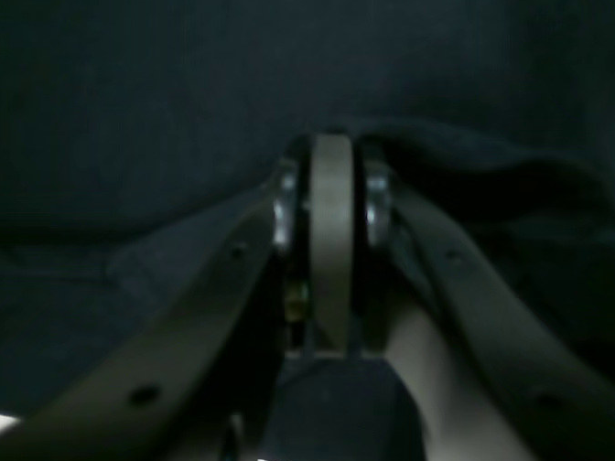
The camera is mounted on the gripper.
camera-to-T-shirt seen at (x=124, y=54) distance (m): 0.286
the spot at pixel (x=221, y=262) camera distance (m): 0.085
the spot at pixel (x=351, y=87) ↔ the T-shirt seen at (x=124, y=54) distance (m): 0.150
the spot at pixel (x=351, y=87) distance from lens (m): 0.207
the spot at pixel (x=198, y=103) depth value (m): 0.258
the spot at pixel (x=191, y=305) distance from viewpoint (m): 0.075
